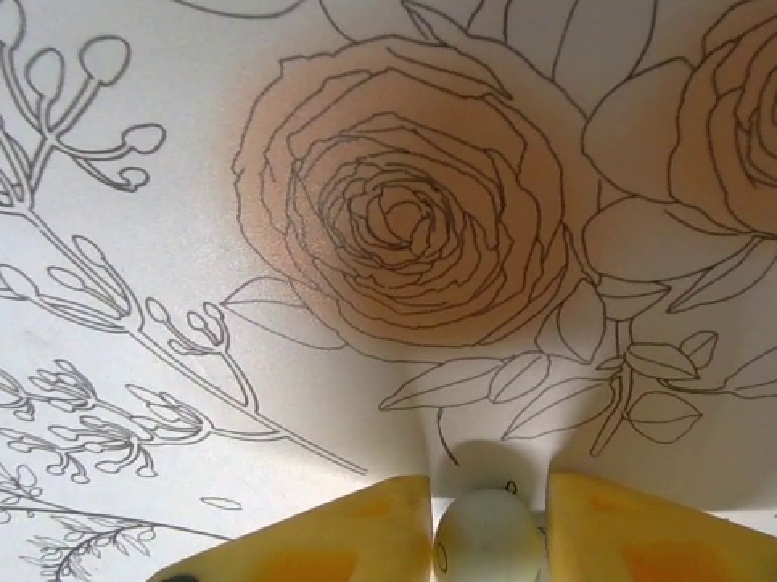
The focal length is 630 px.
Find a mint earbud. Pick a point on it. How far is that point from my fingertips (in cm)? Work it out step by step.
Where the fingertips would meet: pixel (488, 502), depth ~ 9.3 cm
Mint earbud: pixel (489, 553), depth ~ 8.7 cm
Ahead = object depth - fingertip depth = 8.7 - 9.3 = -0.6 cm
Right of the fingertips ~ 0.0 cm
Down from the fingertips ~ 0.5 cm
Distance = sqrt(ahead**2 + right**2 + down**2) = sqrt((-0.6)**2 + 0.0**2 + 0.5**2) = 0.8 cm
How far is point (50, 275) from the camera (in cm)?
8.0
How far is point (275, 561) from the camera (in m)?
0.07
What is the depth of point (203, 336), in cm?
8.3
